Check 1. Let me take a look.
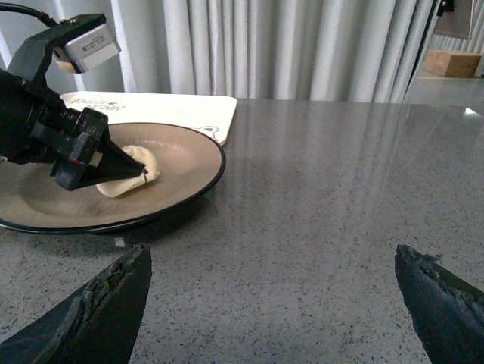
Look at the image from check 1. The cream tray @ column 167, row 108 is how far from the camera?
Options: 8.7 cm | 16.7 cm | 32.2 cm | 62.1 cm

62.1 cm

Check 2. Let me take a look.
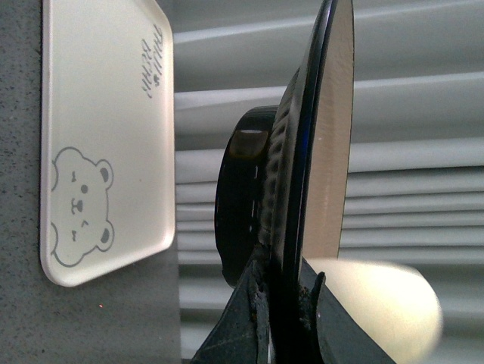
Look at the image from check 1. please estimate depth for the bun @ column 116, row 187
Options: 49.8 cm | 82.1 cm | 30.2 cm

30.2 cm

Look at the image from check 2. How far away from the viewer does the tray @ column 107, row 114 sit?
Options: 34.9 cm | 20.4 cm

34.9 cm

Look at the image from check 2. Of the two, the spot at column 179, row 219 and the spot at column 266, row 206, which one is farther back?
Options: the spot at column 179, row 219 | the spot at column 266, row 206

the spot at column 179, row 219

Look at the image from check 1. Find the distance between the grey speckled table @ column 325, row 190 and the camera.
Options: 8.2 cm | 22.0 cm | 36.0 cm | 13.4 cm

36.0 cm

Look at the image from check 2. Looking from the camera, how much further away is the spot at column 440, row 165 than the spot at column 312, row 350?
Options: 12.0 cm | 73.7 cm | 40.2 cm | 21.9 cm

40.2 cm

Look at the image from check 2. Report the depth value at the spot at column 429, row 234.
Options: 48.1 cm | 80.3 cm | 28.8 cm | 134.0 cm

48.1 cm

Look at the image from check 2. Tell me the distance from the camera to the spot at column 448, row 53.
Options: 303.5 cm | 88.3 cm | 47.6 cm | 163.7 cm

47.6 cm

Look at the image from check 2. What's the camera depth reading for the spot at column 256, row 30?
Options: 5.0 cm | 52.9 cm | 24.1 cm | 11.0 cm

52.9 cm

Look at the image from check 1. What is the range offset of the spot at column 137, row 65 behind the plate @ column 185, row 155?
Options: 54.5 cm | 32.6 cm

32.6 cm

